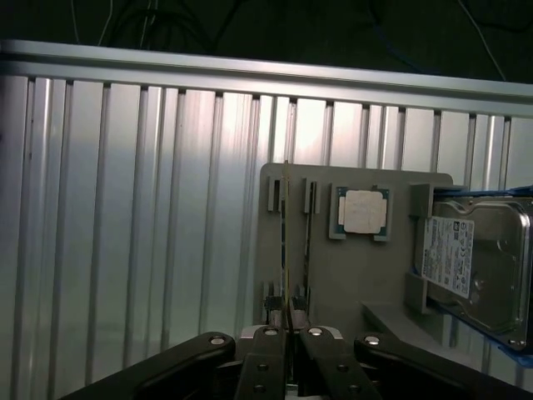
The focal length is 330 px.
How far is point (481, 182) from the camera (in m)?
0.359
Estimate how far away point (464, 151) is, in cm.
35.8
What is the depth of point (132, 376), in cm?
8.1
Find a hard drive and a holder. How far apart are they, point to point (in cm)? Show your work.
Hard drive: pixel (470, 267), depth ≈ 25.4 cm
Holder: pixel (350, 287), depth ≈ 34.8 cm
Offset across the image ≈ 8.1 cm
Depth offset = 34.8 - 25.4 = 9.4 cm
Straight-line distance = sqrt(offset across the image^2 + depth offset^2) = sqrt(8.1^2 + 9.4^2) = 12.4 cm
